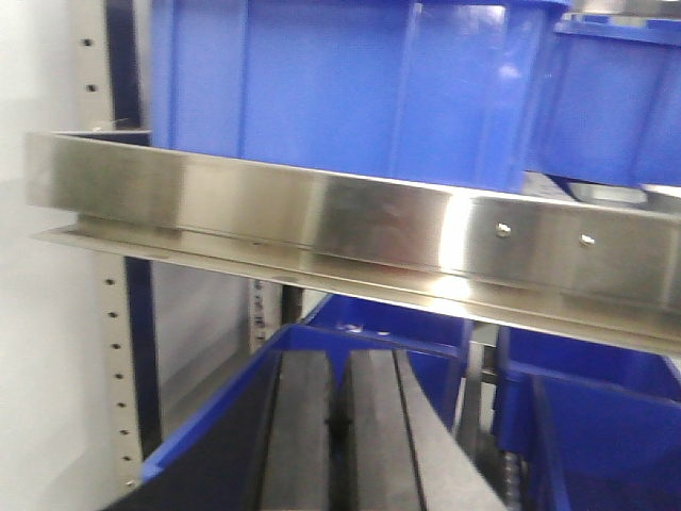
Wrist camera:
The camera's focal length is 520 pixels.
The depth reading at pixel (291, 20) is 434 mm.
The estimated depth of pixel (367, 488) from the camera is 72 mm.
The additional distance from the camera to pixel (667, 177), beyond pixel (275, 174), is 156 mm.
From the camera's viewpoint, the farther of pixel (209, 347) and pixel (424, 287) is pixel (209, 347).
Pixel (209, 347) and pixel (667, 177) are 797 mm apart.
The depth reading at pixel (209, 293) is 992 mm.
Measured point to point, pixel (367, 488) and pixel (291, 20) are 419 mm apart.
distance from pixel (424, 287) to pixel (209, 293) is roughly 654 mm
